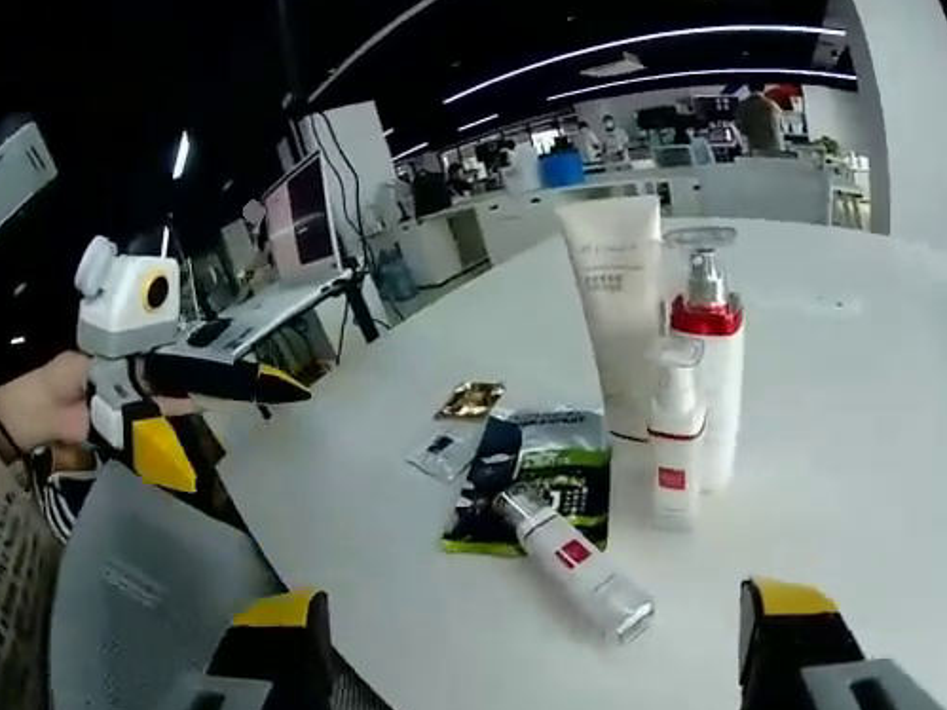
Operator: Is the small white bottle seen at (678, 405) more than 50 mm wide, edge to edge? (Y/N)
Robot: N
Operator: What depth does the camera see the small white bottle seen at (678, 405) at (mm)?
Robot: About 179 mm from the camera.
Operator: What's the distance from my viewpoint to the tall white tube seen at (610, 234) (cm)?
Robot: Its depth is about 19.5 cm.
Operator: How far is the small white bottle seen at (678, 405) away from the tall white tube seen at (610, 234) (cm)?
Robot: Straight line: 9.7 cm.
